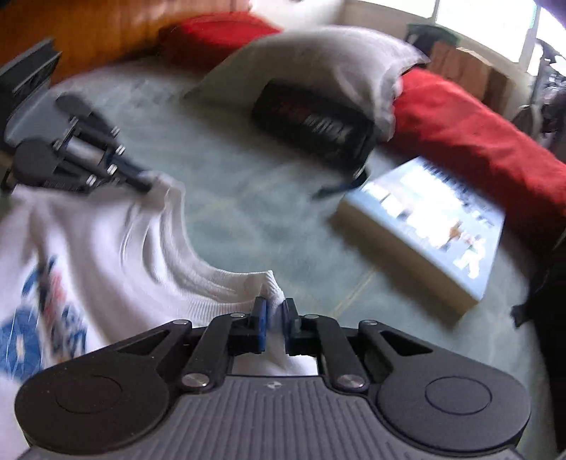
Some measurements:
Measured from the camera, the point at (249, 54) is 18 in away.
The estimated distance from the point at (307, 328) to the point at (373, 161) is 14 in.
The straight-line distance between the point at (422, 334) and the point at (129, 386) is 9 in.
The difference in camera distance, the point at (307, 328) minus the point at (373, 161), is -11 in.
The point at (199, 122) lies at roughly 16 in from the camera.
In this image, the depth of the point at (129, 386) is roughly 2 in.
